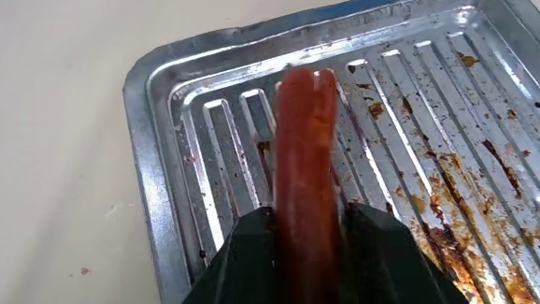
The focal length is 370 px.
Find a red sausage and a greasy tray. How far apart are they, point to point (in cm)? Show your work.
Red sausage: at (305, 242), depth ≈ 8.6 cm
Greasy tray: at (149, 196), depth ≈ 10.1 cm
Offset across the image ≈ 4.3 cm
Depth offset = 10.1 - 8.6 = 1.5 cm
Straight-line distance = √(offset across the image² + depth offset²) = √(4.3² + 1.5²) = 4.6 cm
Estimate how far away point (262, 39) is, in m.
0.121
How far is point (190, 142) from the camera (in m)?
0.111
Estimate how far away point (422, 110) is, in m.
0.116
